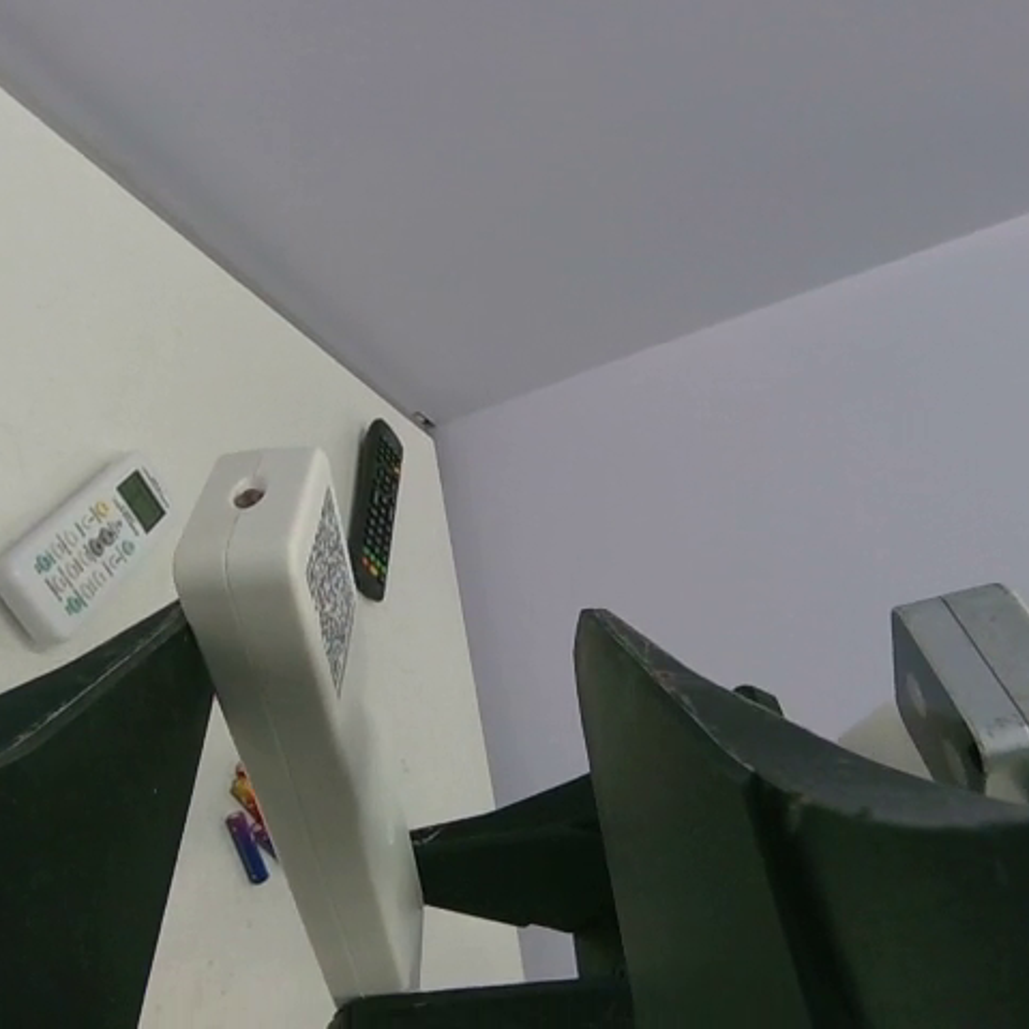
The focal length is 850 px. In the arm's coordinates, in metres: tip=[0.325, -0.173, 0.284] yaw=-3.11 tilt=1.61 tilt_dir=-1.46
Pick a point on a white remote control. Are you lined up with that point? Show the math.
White remote control: at (71, 562)
Spot straight below the gripper: (349, 635)
Gap right in the picture ≈ 0.088 m, after correcting for the viewing angle (in raw pixels, the point is left of the landing spot)
Gap up in the picture ≈ 0.179 m
Picture right, in the arm's axes = (cos(yaw), sin(yaw)) = (cos(-3.11), sin(-3.11)) = (-1.000, -0.032)
Picture up, in the arm's axes = (-sin(yaw), cos(yaw)) = (0.032, -1.000)
Move = gap right × picture right + gap up × picture up = 0.088 × (-1.000, -0.032) + 0.179 × (0.032, -1.000) = (-0.082, -0.182) m
New position = tip + move = (0.325, -0.173) + (-0.082, -0.182) = (0.243, -0.355) m
Length of the move = √((-0.082)² + (-0.182)²) = 0.200 m
Lined up (within 0.02 m)? 0.200 ≥ 0.02, so no
